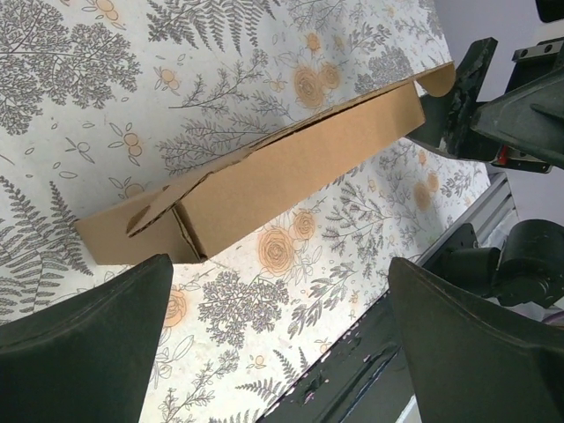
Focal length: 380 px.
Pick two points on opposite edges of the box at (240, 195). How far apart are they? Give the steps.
Actual size ≈ 22.9 cm
Edge pixels: (96, 260), (422, 114)
Size in the image = √((422 - 96)² + (260 - 114)²) = 357 px
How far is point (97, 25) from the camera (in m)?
0.26
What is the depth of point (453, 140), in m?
0.31
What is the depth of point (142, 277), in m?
0.12
